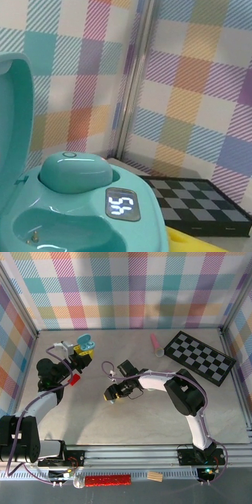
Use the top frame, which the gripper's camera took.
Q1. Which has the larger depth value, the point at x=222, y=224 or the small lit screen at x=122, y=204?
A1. point at x=222, y=224

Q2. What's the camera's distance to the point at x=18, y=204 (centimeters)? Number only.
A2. 6.9

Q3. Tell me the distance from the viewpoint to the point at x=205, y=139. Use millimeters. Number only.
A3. 876

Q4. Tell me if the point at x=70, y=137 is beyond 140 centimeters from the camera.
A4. no

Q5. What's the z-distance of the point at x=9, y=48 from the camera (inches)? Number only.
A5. 21.0

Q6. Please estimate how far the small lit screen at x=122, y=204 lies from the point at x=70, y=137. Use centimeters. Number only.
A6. 71.8

